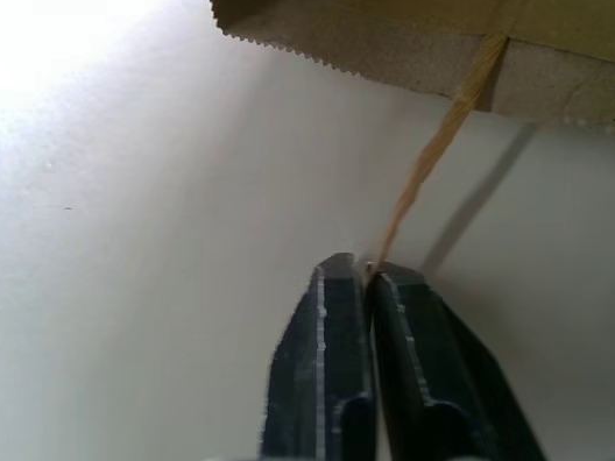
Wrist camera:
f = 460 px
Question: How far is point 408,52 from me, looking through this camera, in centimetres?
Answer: Roughly 10.4 cm.

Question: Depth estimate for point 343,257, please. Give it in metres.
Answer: About 0.090 m.

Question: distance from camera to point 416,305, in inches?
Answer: Depth: 2.9 in.

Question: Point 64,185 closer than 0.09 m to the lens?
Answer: no

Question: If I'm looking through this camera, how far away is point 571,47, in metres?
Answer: It's about 0.090 m away.

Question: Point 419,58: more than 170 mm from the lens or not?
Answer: no

